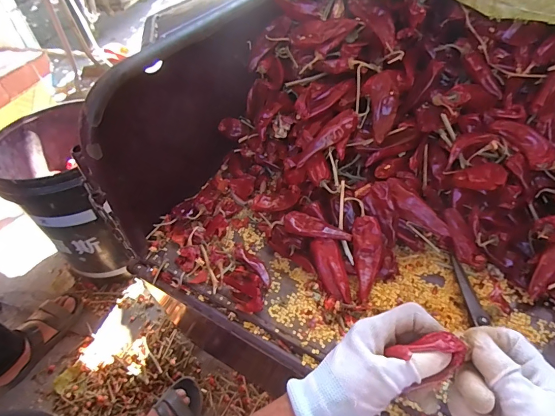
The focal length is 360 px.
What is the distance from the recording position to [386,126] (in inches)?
17.10

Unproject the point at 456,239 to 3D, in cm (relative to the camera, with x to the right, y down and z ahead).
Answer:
(20.6, 3.6, 41.5)

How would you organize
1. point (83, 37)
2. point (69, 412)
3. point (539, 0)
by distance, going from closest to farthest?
point (539, 0), point (69, 412), point (83, 37)

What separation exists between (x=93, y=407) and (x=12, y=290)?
1.327 ft

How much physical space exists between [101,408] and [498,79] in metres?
0.920

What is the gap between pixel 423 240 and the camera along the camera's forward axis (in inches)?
16.77

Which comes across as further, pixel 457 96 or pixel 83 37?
pixel 83 37

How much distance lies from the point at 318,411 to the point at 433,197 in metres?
0.296

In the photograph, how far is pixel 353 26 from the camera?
0.452m

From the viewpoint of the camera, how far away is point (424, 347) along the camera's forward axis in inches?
10.74

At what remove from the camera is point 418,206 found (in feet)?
1.371

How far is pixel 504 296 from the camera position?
394 millimetres

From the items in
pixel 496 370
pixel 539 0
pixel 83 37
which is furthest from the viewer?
pixel 83 37

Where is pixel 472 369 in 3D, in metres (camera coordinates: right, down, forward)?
(0.148, 0.123, 0.274)

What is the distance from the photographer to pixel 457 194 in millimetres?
448

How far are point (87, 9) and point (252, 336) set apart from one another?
86.92 inches

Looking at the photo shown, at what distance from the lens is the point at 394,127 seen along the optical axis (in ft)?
1.495

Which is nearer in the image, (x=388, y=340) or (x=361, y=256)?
(x=388, y=340)

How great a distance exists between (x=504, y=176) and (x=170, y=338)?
72.8 cm

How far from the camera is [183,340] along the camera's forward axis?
0.818 metres

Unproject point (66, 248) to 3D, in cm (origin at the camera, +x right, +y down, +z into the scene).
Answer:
(-47.5, 9.2, 81.3)

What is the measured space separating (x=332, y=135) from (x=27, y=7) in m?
2.595

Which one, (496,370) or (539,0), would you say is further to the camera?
(539,0)
